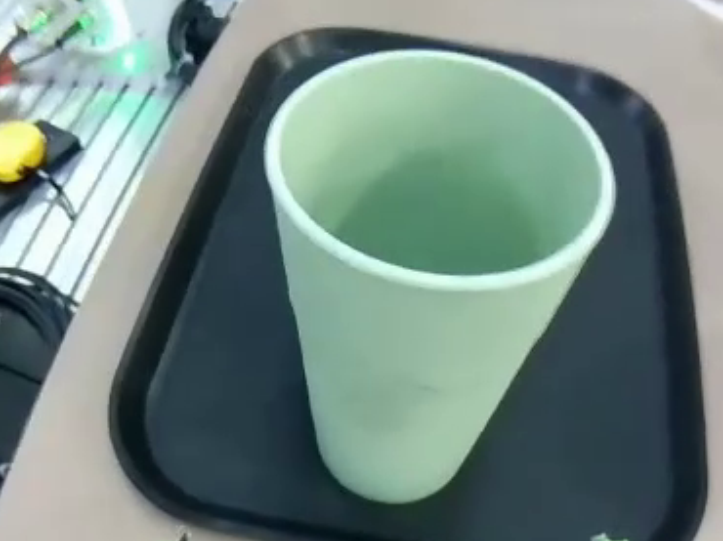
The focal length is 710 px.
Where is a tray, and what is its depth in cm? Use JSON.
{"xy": [591, 450], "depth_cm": 30.3}
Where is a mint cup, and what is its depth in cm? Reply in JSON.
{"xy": [442, 190], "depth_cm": 22.8}
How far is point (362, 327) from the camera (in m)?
0.168
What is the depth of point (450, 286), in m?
0.145
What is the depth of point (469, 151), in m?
0.212
